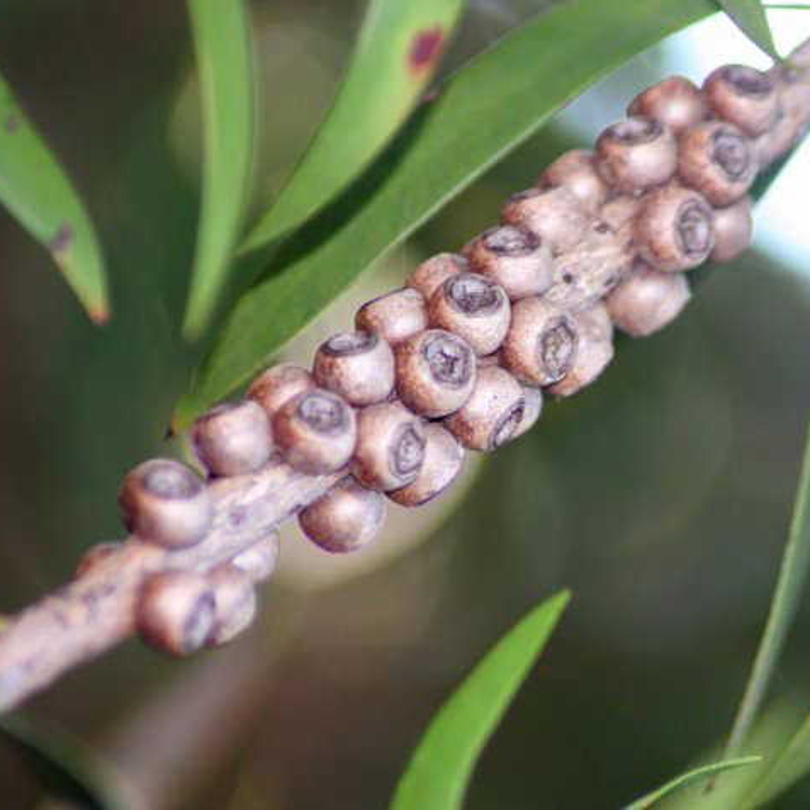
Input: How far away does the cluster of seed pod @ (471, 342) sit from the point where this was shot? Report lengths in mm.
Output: 127 millimetres
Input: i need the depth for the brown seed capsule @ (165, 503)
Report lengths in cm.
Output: 11.1 centimetres
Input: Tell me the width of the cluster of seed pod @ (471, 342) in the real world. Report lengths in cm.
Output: 1.3 centimetres
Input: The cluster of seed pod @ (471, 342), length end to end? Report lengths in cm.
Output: 5.3 centimetres
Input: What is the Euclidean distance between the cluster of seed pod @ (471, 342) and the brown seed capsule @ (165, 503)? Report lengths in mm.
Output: 25 millimetres
